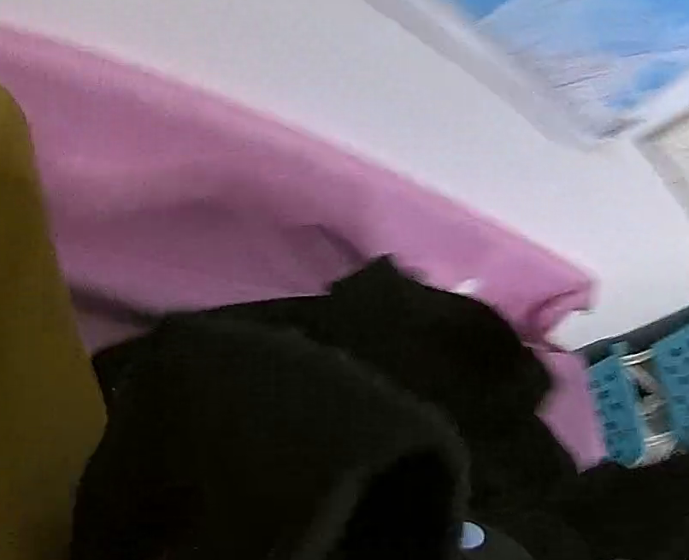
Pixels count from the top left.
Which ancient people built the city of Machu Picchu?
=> The Inca
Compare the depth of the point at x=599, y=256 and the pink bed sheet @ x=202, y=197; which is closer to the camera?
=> The pink bed sheet @ x=202, y=197
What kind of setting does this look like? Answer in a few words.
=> Indoors, beside a pale wall
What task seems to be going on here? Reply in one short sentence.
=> It's unclear, but it may involve handling the dark fabric in front of the camera.
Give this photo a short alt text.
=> Blurry view of black and pink fabric
